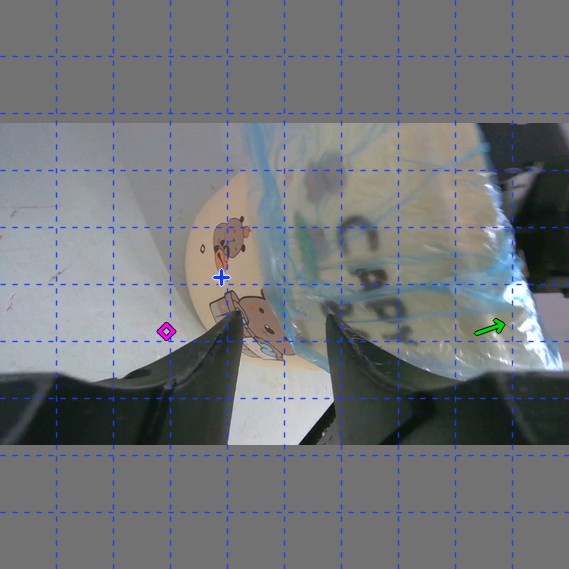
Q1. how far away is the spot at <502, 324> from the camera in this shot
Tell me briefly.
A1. Approximately 0.118 m.

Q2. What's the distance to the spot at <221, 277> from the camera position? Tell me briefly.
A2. 0.220 m from the camera.

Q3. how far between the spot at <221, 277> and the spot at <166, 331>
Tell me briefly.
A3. Straight line: 0.084 m.

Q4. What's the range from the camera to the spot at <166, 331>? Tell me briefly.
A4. Close to 0.257 m.

